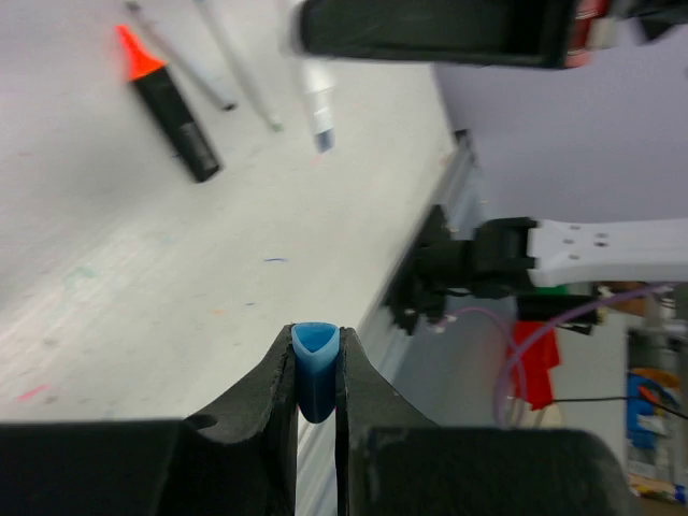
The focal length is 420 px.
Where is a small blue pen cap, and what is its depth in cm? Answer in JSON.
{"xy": [314, 339], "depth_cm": 12.4}
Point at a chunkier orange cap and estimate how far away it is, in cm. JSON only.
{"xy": [142, 63], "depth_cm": 24.6}
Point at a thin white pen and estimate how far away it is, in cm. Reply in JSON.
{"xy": [228, 38], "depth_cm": 31.1}
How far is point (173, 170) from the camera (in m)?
0.276
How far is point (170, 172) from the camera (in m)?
0.274
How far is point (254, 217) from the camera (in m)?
0.333
